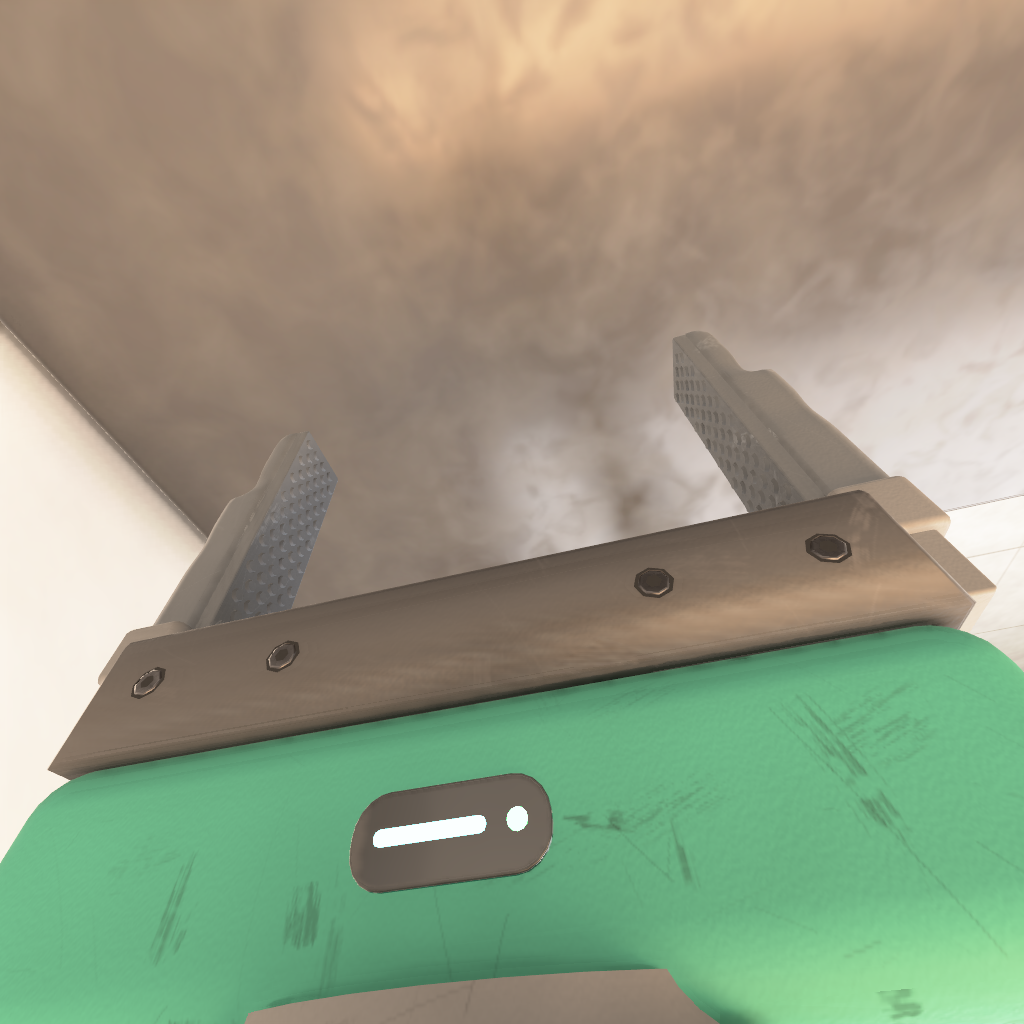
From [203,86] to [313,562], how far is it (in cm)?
29.0

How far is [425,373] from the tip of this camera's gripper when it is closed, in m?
0.16

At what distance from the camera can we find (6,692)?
22.9cm

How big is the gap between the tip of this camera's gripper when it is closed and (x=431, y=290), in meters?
0.15

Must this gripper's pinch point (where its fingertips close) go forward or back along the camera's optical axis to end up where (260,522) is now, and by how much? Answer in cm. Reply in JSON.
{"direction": "back", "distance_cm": 3.3}

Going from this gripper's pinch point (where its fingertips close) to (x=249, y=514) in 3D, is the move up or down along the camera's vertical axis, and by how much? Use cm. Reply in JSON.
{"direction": "down", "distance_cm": 3.1}

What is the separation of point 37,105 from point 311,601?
33.2 cm

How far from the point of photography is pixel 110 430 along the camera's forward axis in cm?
30.4

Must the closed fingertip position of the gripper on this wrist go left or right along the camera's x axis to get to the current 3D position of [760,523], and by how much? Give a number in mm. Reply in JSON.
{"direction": "right", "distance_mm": 39}

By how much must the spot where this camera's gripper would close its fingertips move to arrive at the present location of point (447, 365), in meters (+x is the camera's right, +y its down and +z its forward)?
(-0.032, -0.058, 0.140)

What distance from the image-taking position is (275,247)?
9.61 inches

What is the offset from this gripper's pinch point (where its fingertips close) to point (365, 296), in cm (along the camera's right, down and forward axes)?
(-7.3, -8.6, 11.2)

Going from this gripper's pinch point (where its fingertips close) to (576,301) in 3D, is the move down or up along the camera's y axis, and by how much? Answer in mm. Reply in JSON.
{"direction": "up", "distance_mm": 87}

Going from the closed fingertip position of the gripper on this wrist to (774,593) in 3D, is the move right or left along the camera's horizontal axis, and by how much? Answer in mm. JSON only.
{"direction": "right", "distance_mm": 36}

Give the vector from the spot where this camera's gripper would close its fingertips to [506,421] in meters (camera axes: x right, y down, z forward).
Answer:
(0.003, -0.029, 0.168)

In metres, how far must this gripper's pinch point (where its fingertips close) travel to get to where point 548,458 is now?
0.19

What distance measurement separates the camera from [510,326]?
277 millimetres

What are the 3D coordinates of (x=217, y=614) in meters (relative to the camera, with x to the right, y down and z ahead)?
(-0.059, 0.020, 0.097)

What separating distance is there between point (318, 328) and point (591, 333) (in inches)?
6.12

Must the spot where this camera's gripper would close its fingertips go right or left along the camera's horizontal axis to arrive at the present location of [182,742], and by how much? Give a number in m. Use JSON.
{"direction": "left", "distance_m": 0.034}
